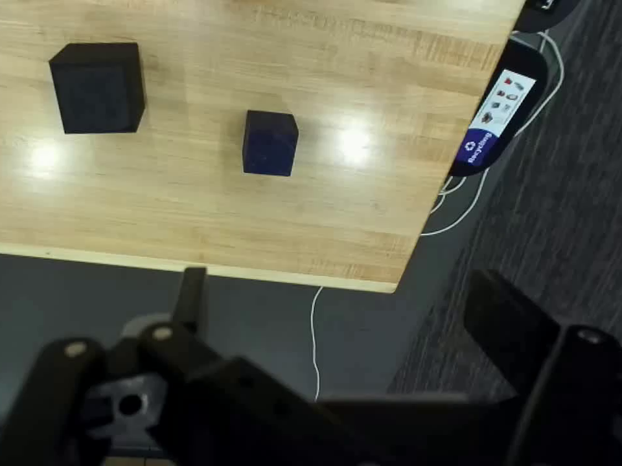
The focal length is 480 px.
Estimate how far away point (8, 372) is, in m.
2.06
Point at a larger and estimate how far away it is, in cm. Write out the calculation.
Location: (100, 90)
Opposite edges: (95, 42), (98, 133)
Apparent size = √((98 - 95)² + (133 - 42)²) = 91 px
Real size ≈ 8.5 cm
Depth = focal length · real size / apparent size = 480 · 8.5 / 91 = 44.8 cm
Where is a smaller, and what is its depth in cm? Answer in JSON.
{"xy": [271, 144], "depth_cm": 46.6}
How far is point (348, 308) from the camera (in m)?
1.94
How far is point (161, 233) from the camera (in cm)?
58.4
